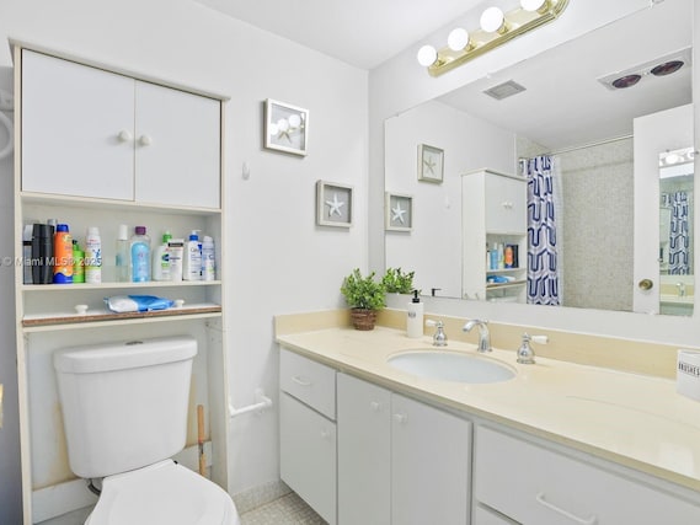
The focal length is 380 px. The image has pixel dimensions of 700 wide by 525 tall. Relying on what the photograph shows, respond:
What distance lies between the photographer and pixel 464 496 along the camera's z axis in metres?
0.99

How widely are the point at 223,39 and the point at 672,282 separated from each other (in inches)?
74.7

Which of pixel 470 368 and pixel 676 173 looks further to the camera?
pixel 470 368

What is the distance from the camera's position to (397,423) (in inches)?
46.1

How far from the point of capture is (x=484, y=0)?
62.7 inches

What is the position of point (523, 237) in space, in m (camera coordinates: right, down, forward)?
(0.68, -0.10, 1.50)

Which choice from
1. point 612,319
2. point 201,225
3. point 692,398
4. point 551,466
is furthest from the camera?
point 201,225

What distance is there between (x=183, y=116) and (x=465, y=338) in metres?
1.43

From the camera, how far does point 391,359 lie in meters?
1.48

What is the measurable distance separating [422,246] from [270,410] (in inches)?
42.3

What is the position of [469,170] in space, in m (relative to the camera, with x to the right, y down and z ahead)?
(0.51, -0.40, 1.65)

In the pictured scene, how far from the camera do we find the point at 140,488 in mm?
1157

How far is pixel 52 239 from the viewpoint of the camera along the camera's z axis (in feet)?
3.82

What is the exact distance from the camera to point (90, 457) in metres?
1.21

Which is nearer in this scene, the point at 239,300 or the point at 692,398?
the point at 692,398

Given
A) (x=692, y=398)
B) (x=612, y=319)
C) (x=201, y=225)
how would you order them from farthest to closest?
(x=201, y=225), (x=612, y=319), (x=692, y=398)

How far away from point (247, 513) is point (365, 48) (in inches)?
90.2

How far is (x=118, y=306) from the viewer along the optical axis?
126 centimetres

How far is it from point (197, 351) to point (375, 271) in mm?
1006

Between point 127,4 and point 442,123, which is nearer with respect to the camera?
point 127,4

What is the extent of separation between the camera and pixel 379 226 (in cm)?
209

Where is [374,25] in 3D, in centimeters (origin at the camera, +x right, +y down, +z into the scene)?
(11, -110, 175)

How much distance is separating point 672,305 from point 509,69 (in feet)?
3.40
